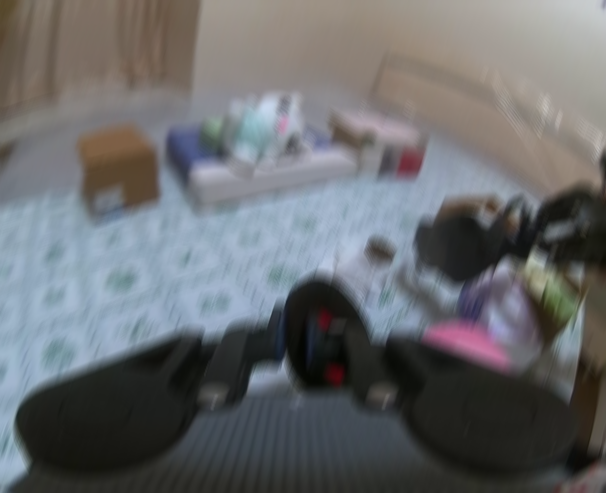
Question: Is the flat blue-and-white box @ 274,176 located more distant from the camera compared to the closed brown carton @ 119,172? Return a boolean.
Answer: True

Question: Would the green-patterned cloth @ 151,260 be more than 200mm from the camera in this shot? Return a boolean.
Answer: True

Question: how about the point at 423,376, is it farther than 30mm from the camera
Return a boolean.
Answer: True

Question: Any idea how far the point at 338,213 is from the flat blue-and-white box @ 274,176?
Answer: 131mm

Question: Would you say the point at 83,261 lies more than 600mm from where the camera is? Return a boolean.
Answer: False

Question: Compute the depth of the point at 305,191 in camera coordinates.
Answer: 548mm

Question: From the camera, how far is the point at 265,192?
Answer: 500mm

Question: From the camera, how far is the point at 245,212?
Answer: 465mm

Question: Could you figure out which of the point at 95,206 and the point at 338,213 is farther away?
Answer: The point at 338,213

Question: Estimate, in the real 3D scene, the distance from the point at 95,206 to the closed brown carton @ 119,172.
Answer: 67mm

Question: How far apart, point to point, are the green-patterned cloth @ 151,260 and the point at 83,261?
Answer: 103mm

